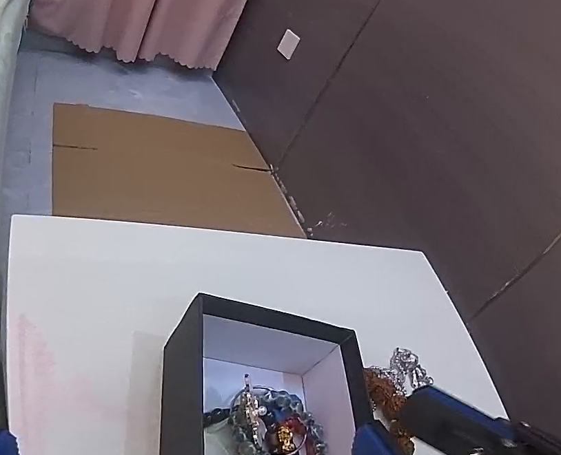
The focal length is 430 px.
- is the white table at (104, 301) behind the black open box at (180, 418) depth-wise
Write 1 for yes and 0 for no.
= 1
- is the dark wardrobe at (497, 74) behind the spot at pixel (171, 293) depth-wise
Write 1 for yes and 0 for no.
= 1
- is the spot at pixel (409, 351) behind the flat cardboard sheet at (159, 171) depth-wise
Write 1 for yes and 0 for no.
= 0
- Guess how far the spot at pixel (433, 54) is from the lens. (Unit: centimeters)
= 90.6
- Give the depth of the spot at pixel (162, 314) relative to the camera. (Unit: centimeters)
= 26.2
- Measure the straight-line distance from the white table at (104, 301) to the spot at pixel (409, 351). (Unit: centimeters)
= 26.3
